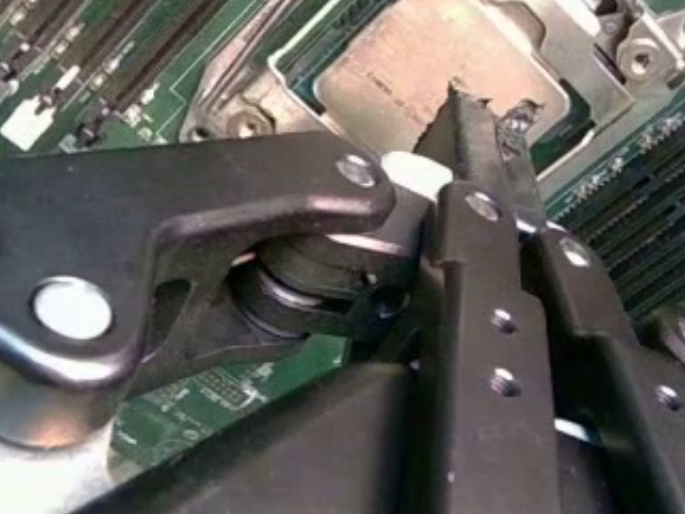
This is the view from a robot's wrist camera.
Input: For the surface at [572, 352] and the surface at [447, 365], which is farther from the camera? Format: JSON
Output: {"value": "surface at [572, 352]"}
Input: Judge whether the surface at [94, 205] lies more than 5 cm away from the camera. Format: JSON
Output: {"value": true}
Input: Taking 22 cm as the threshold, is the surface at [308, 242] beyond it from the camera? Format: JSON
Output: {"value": false}
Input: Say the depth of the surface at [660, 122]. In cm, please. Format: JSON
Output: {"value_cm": 18.1}
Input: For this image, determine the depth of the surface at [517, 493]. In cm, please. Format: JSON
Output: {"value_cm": 6.9}
